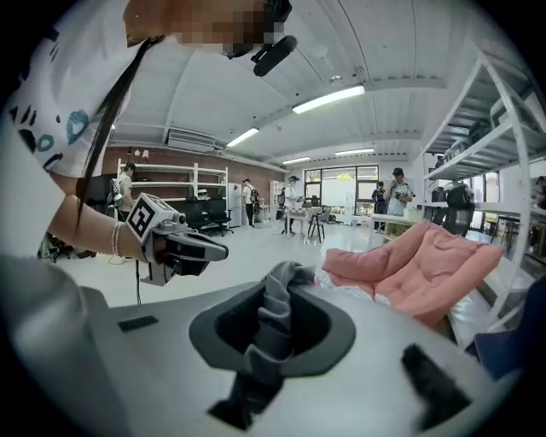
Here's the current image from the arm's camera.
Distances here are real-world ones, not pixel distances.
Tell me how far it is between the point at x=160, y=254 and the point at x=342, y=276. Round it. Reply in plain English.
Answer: Estimated: 3 feet.
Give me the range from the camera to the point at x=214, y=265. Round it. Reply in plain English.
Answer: It's 6 feet away.
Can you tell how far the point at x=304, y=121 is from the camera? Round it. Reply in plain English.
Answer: The point at x=304, y=121 sits about 9 feet away.
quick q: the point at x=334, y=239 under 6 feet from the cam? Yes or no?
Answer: No.
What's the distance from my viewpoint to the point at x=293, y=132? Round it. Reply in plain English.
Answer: The camera is 11 feet from the point at x=293, y=132.
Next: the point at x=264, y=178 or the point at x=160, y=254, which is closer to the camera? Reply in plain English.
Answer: That would be the point at x=160, y=254.
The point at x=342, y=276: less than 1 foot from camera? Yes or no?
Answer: No.
